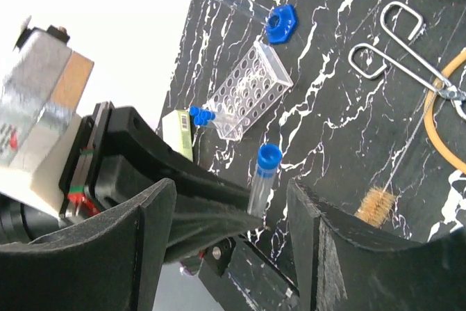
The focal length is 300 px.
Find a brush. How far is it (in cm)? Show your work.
Position in the image: (373, 209)
Edge pixels: (363, 199), (388, 213)
Apparent size = sqrt((388 - 363)^2 + (213 - 199)^2) = 29 px
Real size: about 2.7 cm
Depth = focal length * real size / apparent size = 300 * 2.7 / 29 = 27.9 cm
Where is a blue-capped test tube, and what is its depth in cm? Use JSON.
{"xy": [269, 156], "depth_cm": 16.9}
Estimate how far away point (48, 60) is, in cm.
11.0
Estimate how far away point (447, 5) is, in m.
0.276
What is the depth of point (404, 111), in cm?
29.8
